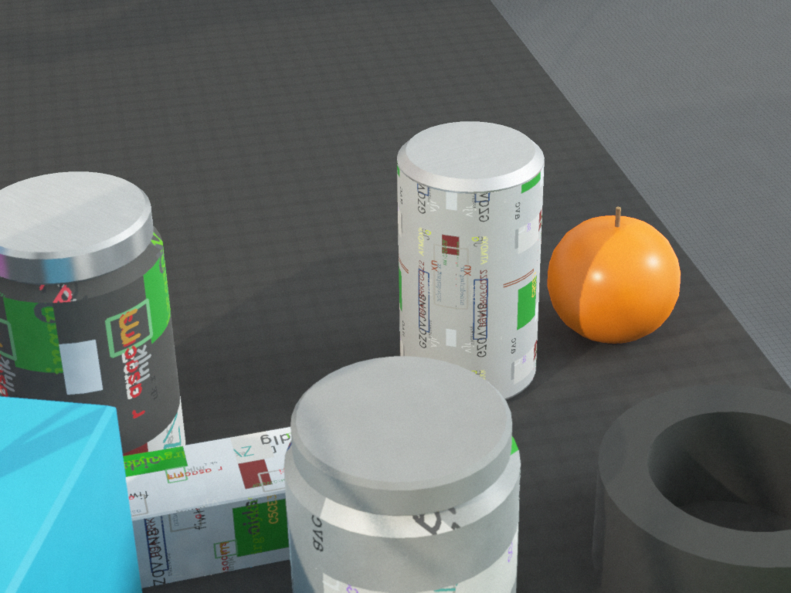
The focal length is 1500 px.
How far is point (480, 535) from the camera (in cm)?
52.7
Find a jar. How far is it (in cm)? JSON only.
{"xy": [402, 482], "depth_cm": 50.9}
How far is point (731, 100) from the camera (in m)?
3.129
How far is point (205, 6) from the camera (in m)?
1.163
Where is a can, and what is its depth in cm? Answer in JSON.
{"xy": [471, 249], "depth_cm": 66.1}
